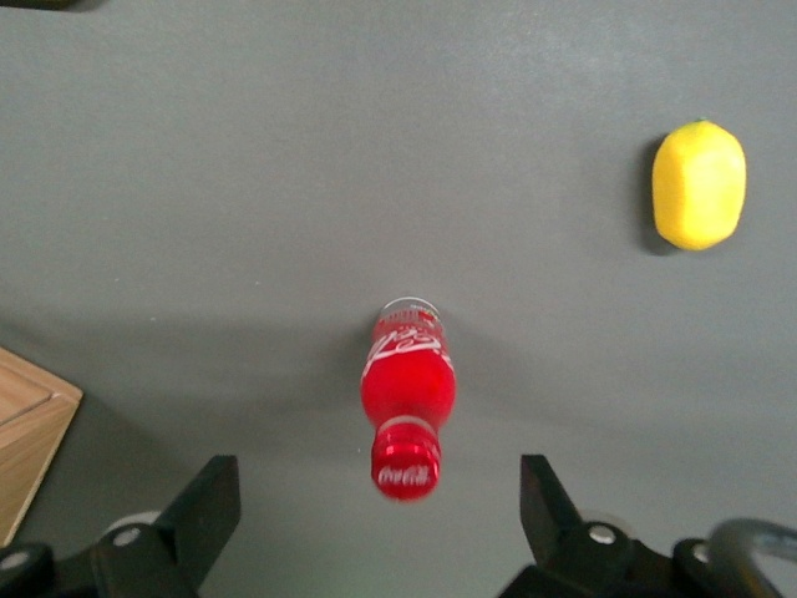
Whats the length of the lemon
8.1 cm, roughly.
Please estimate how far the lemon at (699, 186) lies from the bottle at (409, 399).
roughly 22.7 cm
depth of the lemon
Roughly 29.4 cm from the viewpoint.
